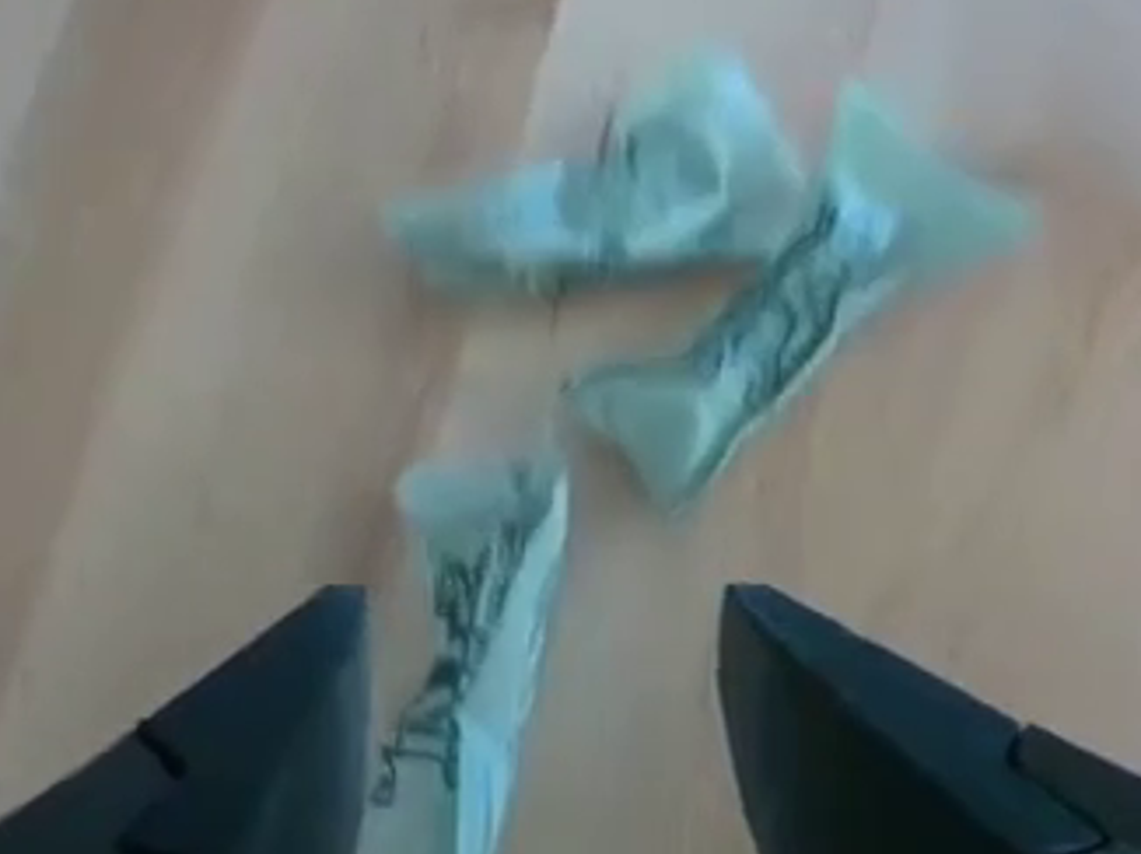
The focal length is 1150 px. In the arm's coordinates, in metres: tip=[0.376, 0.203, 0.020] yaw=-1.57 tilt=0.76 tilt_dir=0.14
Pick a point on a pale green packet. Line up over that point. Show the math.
Pale green packet: at (684, 201)
Spot straight below the gripper: (585, 697)
Error right in the image ≈ 0.015 m
Error up in the image ≈ 0.062 m
Image right, in the arm's axes = (cos(yaw), sin(yaw)) = (cos(-1.57), sin(-1.57)) = (0.001, -1.000)
Image up, in the arm's axes = (-sin(yaw), cos(yaw)) = (1.000, 0.001)
Move = error right * image right + error up * image up = 0.015 * (0.001, -1.000) + 0.062 * (1.000, 0.001) = (0.062, -0.015) m
Goal = tip + move = (0.376, 0.203) + (0.062, -0.015) = (0.438, 0.188) m
Distance to move = sqrt(0.062^2 + (-0.015)^2) = 0.064 m
Lined up already (within 0.02 m)? 0.064 >= 0.02, so no
